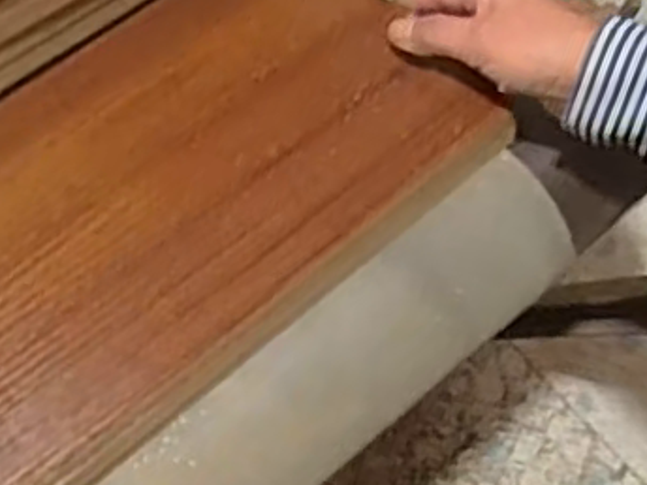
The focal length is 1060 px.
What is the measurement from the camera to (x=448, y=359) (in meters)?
0.58

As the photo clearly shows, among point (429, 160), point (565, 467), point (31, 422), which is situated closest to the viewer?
point (31, 422)

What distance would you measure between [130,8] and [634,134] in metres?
0.29

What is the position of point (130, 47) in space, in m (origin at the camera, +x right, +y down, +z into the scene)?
(-0.108, -0.109, 0.600)

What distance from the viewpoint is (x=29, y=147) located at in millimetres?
573

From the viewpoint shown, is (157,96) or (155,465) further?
(157,96)

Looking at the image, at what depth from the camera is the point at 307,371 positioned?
1.815ft

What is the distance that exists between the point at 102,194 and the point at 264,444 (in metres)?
0.15

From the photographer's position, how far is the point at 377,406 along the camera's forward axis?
0.57 meters

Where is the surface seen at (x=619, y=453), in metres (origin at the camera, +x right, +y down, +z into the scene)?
(0.357, 0.255, 1.278)

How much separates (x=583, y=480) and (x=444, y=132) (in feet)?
2.66

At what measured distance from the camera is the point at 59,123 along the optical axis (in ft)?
1.90

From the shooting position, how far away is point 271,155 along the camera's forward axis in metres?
0.57

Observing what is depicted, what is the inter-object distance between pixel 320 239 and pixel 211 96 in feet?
0.36

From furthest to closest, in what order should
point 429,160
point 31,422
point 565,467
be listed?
point 565,467
point 429,160
point 31,422

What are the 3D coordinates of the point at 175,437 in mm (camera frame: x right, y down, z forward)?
(-73, 96, 528)

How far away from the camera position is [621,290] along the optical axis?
92.9cm

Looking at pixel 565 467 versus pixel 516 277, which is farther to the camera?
pixel 565 467

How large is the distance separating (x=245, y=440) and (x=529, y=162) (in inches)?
9.01

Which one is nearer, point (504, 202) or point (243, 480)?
point (243, 480)

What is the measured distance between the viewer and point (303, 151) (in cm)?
56.6

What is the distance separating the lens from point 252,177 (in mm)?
557

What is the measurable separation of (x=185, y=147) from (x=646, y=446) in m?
0.91
